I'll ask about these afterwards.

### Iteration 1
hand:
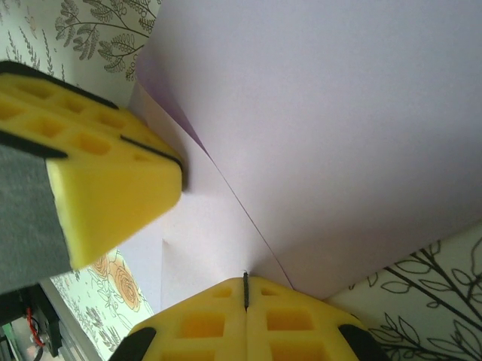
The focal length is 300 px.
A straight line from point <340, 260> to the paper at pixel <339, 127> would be 1.2 inches long.
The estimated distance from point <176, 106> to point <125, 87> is 1.3 inches.
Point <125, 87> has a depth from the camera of 4.6 inches.
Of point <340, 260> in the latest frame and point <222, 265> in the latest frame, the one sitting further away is point <222, 265> in the latest frame.

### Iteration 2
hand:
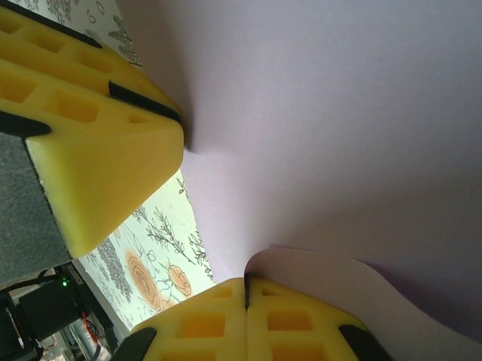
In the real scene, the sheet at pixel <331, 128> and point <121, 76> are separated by 2.4 inches, point to point.
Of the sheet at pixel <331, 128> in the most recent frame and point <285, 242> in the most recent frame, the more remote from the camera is point <285, 242> in the most recent frame.

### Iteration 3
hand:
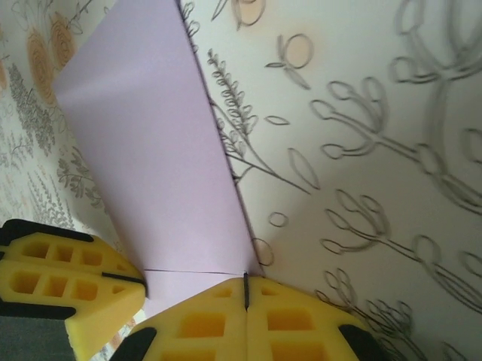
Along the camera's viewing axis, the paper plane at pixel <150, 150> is 4.5 inches out.
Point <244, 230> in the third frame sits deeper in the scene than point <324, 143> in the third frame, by 1.0 inches.
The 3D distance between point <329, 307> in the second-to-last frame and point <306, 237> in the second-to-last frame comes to 0.7 inches.
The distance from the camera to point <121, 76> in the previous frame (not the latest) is 3.3 inches.
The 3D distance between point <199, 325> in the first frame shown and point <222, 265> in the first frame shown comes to 1.2 inches.
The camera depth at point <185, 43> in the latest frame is 3.3 inches.
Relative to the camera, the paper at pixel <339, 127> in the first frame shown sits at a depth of 2.5 inches.
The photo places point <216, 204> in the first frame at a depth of 3.8 inches.
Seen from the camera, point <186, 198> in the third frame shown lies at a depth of 4.2 inches.
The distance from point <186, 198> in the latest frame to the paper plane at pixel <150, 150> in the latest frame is 1.0 inches.
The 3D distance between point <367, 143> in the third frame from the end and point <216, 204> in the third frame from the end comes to 2.1 inches.
